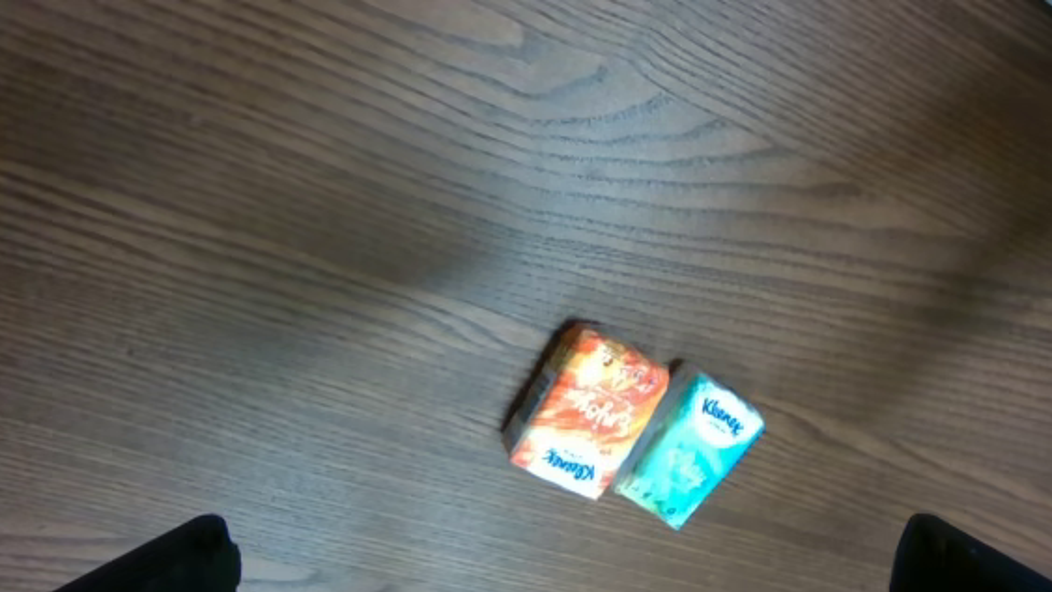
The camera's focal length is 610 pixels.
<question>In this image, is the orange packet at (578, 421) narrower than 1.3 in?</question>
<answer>no</answer>
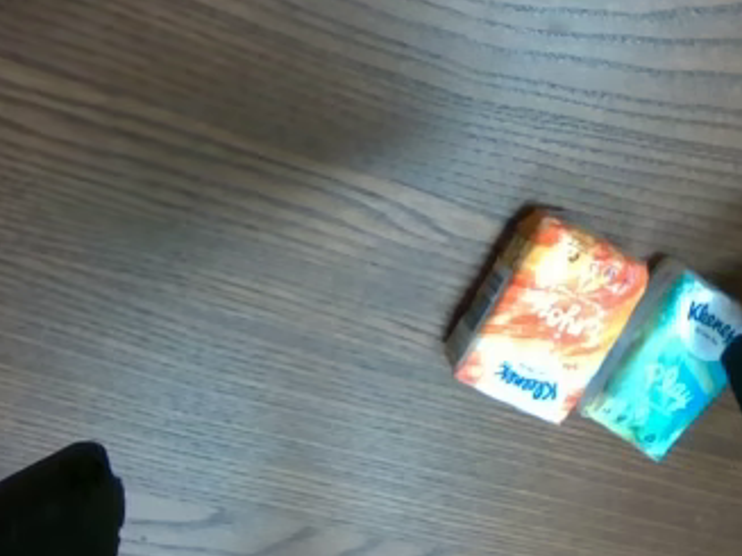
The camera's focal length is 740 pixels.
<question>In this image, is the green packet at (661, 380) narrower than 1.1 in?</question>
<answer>no</answer>
